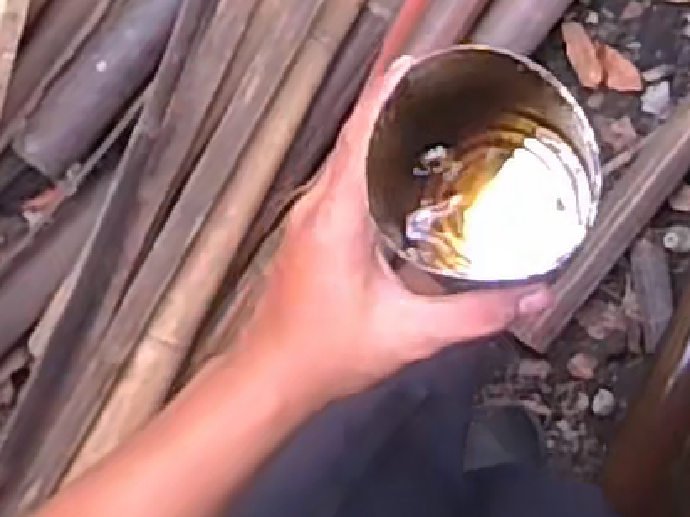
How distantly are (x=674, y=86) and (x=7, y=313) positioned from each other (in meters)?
0.856

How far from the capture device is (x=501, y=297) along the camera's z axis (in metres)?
0.488

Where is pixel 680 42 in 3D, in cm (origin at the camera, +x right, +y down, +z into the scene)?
(43.0, -28.0, 136.7)

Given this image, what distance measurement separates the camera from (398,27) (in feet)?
4.311

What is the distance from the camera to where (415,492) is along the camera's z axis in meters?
0.788

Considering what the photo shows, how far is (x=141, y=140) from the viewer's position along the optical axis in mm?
1290

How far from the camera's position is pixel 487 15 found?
1298 mm

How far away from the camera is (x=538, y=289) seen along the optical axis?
19.28 inches

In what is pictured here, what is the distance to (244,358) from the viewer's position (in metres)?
0.513

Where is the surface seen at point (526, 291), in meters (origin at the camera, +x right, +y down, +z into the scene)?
(0.081, 0.015, 0.490)

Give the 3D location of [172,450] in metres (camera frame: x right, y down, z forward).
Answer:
(-0.067, 0.081, 0.498)

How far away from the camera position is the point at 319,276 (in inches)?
19.77

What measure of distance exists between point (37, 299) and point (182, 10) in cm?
41.1

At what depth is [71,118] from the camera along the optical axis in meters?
1.323

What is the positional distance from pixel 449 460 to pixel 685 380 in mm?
305
